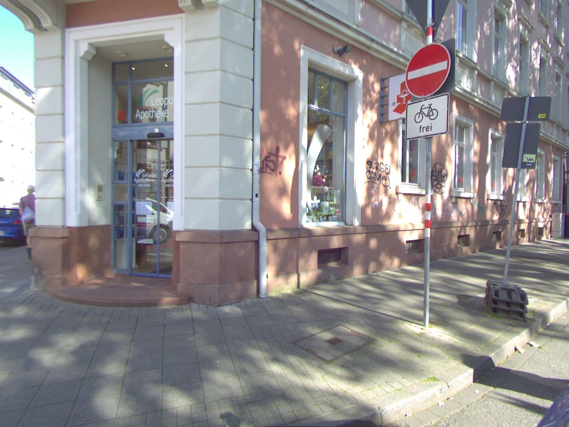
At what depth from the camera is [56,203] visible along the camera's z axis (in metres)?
5.36

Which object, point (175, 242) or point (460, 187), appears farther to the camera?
point (460, 187)

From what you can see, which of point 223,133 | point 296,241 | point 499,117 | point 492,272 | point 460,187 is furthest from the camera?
point 499,117

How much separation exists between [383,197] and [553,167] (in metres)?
12.8

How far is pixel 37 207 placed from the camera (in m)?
5.35

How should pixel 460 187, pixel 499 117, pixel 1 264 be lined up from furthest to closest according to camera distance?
pixel 499 117
pixel 460 187
pixel 1 264

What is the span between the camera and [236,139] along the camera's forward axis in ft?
15.5

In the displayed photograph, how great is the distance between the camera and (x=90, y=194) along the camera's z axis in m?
5.58

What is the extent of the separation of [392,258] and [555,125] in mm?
13554

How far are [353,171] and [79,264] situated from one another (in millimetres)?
4709

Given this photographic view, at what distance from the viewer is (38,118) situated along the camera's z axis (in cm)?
540

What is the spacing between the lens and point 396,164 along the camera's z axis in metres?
7.28

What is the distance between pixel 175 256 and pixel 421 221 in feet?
18.2

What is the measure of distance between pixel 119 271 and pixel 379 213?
4.80 m

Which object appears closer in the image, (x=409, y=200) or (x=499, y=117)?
(x=409, y=200)

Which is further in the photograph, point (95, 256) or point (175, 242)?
point (95, 256)

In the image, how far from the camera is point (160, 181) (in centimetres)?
581

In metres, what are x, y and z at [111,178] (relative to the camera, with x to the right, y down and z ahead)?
(-2.87, -0.57, 5.96)

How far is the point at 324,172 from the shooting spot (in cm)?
730

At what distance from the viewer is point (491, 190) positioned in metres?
10.6

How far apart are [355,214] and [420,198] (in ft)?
7.42

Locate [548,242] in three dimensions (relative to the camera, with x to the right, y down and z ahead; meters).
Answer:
(9.66, 1.02, 12.59)

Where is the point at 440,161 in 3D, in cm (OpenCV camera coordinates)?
(383, -122, 850)
